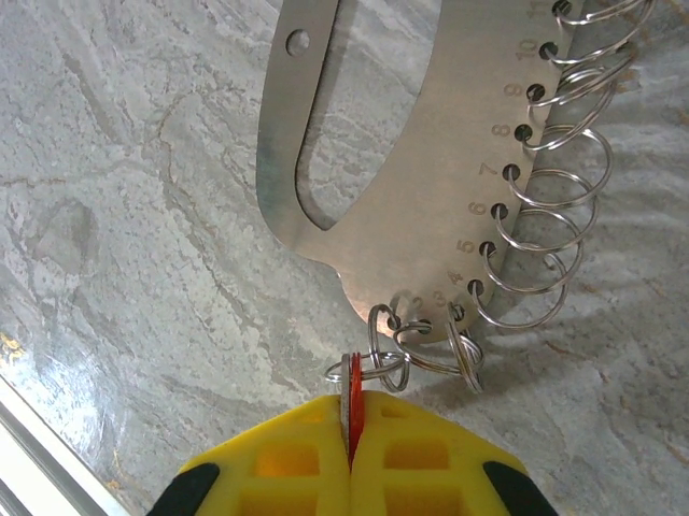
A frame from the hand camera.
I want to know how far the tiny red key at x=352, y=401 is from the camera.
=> Roughly 8.0cm.
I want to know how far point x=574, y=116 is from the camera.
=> Roughly 10.3cm.
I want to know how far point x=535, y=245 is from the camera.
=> Roughly 10.7cm.
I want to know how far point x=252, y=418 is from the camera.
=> Roughly 13.6cm.
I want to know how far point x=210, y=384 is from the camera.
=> Roughly 14.2cm.
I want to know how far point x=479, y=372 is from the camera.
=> Roughly 11.2cm.
